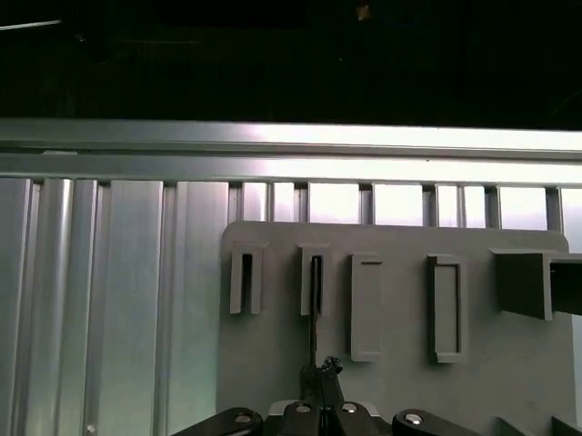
From where the picture was taken, the ribbed aluminium counter @ (109, 300) is about 0.209 m away.
The straight-line distance between the grey plastic holder tray @ (273, 362) and the surface at (324, 271) is 0.064 m.
Seen from the camera, the grey plastic holder tray @ (273, 362) lies at a depth of 0.205 m.
The photo places the surface at (399, 110) at a depth of 0.928 m.
Measured from the camera, the surface at (532, 180) is 0.225 m away.
The Euclidean distance from the ribbed aluminium counter @ (109, 300) to the surface at (399, 110) measures 0.884 m.
From the lens, the surface at (534, 304) is about 0.180 m away.
Of the pair the surface at (242, 36) and the surface at (324, 271), the one farther out is the surface at (242, 36).
